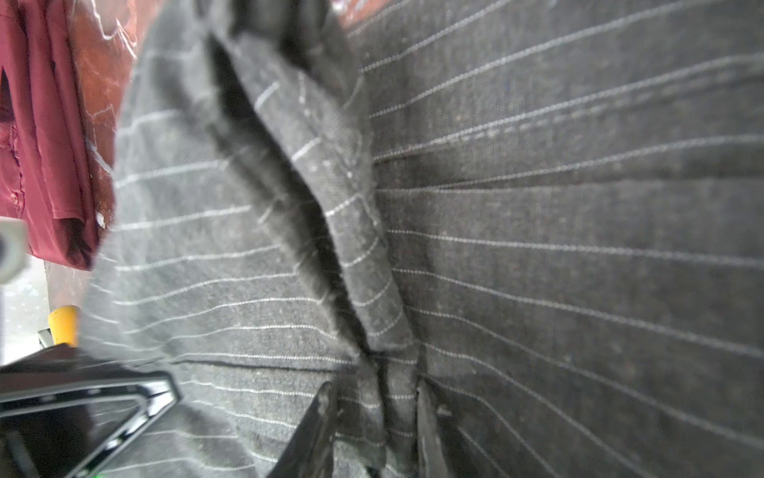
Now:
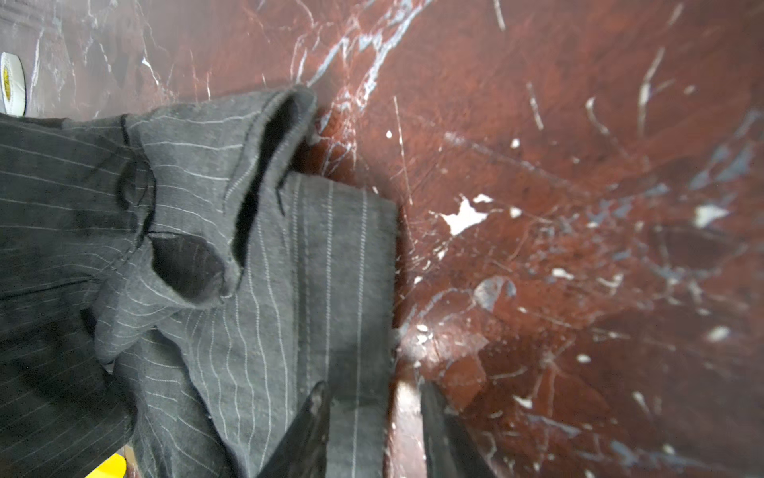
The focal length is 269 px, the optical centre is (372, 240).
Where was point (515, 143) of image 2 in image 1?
out of view
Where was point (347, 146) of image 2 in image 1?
out of view
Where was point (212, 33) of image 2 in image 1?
out of view
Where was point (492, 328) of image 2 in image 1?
out of view
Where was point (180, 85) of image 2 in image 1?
out of view
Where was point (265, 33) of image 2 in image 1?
out of view
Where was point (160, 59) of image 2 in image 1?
out of view
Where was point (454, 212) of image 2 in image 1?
out of view
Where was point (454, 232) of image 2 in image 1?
out of view
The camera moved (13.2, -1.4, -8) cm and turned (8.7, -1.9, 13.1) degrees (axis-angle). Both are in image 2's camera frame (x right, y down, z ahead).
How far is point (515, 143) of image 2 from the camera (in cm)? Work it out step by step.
Match in image 1: out of view, so can't triangulate
Depth by eye ≈ 7.6 cm
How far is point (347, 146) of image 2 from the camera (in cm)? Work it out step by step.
Match in image 1: out of view, so can't triangulate
Depth by eye ≈ 10.5 cm
